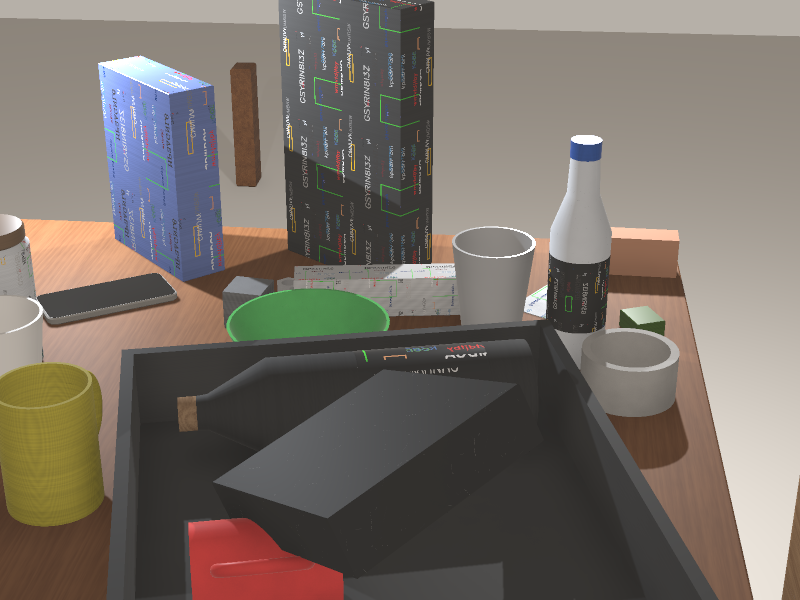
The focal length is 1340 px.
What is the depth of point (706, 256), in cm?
347.5
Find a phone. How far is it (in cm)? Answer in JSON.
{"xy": [105, 298], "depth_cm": 147.5}
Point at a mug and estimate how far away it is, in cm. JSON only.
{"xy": [50, 443], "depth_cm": 106.1}
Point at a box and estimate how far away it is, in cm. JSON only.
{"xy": [163, 165], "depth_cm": 149.6}
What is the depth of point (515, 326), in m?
1.258
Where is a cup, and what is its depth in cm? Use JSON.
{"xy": [492, 277], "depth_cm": 133.8}
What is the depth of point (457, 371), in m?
1.160
